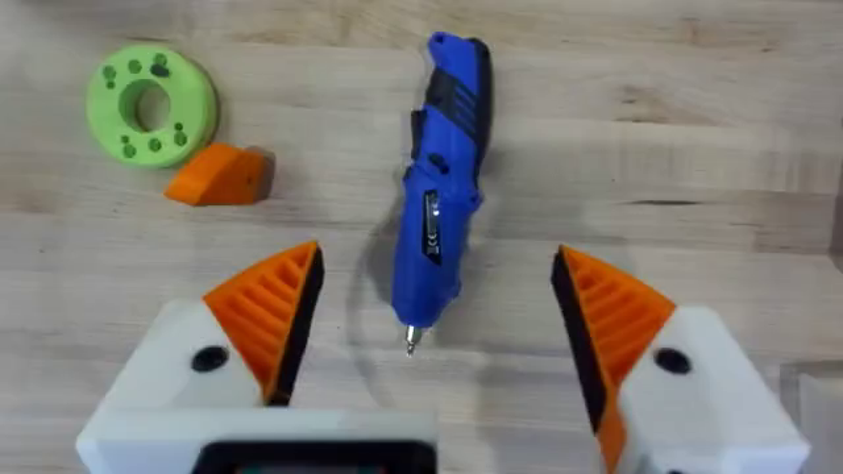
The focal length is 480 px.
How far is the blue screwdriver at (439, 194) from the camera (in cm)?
33.2
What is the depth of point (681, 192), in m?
0.359
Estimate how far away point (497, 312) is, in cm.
36.8
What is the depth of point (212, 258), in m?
0.372
